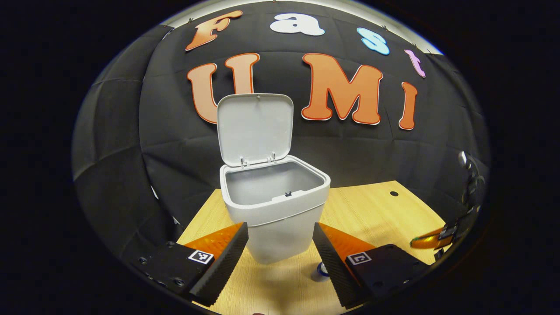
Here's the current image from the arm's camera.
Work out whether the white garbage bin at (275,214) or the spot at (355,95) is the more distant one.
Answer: spot at (355,95)
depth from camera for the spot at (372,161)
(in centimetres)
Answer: 63.0
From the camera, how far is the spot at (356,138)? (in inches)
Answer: 21.8
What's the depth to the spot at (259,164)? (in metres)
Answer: 0.397
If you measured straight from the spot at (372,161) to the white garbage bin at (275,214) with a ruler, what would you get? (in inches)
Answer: 25.8
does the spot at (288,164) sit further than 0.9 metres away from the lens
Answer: No.
